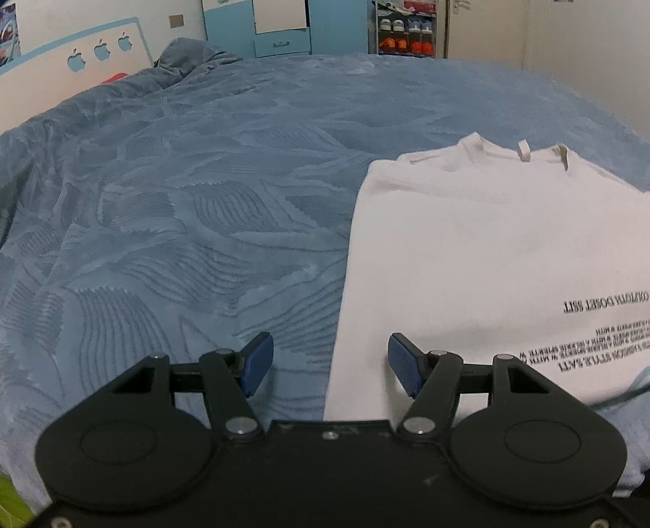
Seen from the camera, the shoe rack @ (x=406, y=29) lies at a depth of 185.2 centimeters.
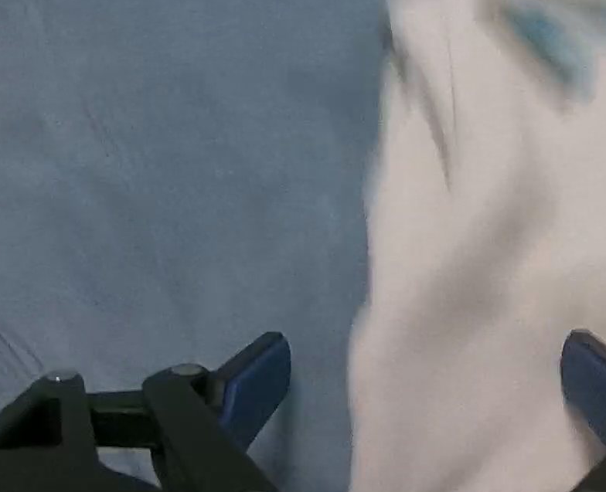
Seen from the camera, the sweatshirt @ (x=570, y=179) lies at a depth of 17.6 centimeters.
